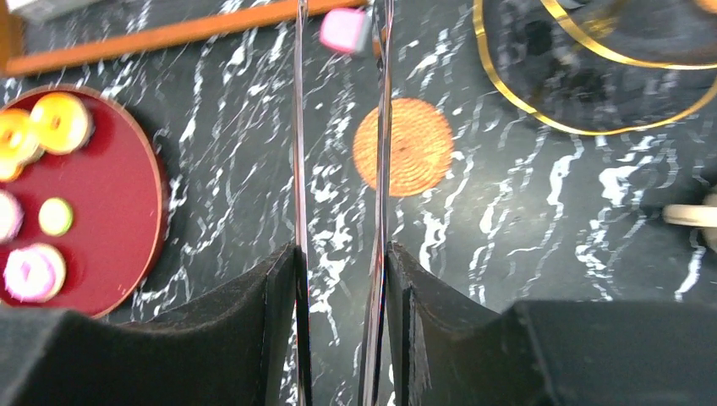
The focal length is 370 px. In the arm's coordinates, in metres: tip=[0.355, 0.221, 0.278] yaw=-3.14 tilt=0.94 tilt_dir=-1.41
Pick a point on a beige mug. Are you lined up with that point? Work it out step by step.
Beige mug: at (686, 215)
Going straight down, the gripper lands at: (399, 234)
Error right in the image: about 0.242 m
Error up in the image: about 0.017 m
Image right, in the arm's axes = (cos(yaw), sin(yaw)) = (cos(-3.14), sin(-3.14)) = (-1.000, -0.002)
Image up, in the arm's axes = (-sin(yaw), cos(yaw)) = (0.002, -1.000)
Move = error right * image right + error up * image up = 0.242 * (-1.000, -0.002) + 0.017 * (0.002, -1.000) = (-0.242, -0.017) m
New position = tip + move = (0.355, 0.221) + (-0.242, -0.017) = (0.113, 0.204) m
Distance to move = sqrt((-0.242)^2 + (-0.017)^2) = 0.243 m
Lined up (within 0.02 m)? 0.243 >= 0.02, so no
